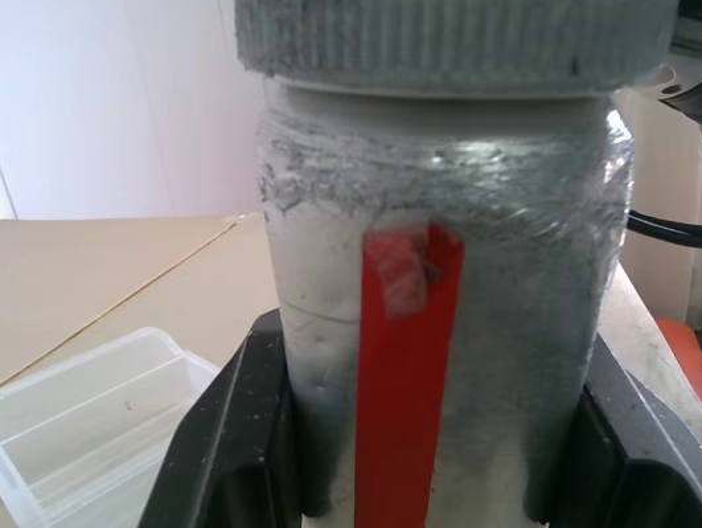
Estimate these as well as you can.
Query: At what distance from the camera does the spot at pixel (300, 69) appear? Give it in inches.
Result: 2.2
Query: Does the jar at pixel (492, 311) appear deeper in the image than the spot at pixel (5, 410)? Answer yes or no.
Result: No
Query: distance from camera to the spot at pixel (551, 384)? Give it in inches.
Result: 2.4
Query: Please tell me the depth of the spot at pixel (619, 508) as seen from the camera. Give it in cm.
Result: 6.0
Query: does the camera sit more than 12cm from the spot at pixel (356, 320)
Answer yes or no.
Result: No
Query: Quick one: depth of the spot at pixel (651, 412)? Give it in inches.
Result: 2.5
